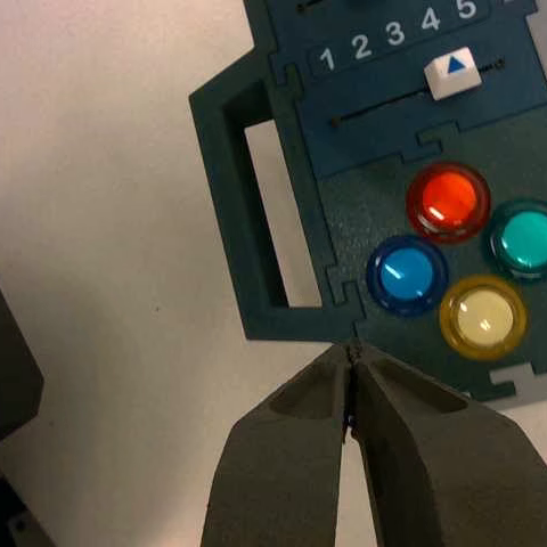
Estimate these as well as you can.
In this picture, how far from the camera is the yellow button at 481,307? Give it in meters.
0.179
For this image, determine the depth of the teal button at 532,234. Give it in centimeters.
17.6
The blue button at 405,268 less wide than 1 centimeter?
No
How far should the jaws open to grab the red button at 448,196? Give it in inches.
1.2
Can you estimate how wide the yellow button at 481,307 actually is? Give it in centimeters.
3.1
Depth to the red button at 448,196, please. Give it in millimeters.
183
